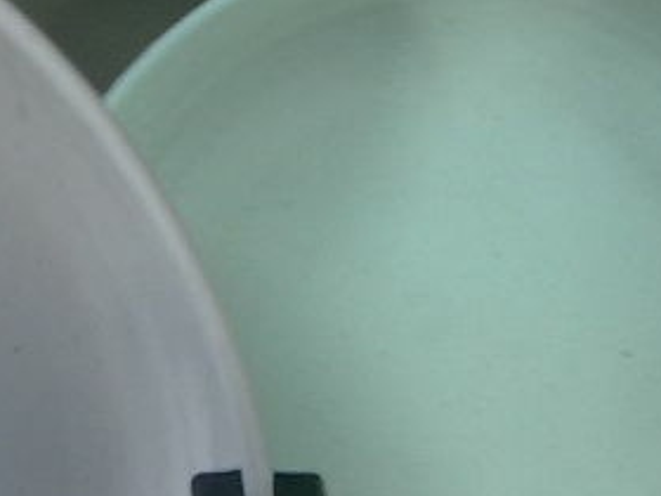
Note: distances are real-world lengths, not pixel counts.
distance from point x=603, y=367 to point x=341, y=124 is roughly 8.5 centimeters
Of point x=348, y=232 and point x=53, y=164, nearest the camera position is point x=53, y=164.
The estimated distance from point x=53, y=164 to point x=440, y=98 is 12.2 centimeters.
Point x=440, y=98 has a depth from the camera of 25.6 centimeters.
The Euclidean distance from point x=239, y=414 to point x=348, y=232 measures 11.7 centimeters.
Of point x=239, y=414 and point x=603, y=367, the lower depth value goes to point x=239, y=414.
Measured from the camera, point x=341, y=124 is 25.6 centimeters away.
